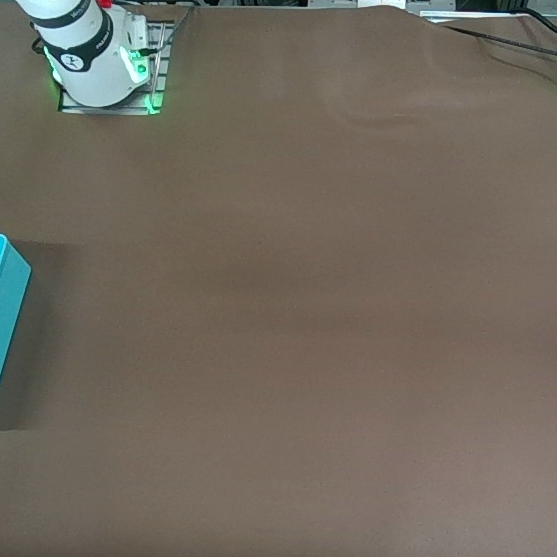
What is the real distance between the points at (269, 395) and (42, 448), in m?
0.371
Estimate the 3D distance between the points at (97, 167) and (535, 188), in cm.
81.2
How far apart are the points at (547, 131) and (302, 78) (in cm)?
47.8
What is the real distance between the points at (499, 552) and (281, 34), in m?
1.049
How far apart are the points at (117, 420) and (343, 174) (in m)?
0.586
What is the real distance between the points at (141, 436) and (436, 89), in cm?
82.6
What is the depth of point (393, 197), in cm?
119.3
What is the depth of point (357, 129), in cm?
122.1
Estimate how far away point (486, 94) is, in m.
1.250
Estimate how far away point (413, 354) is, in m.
1.095
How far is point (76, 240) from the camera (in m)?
1.165
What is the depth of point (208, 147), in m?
1.226
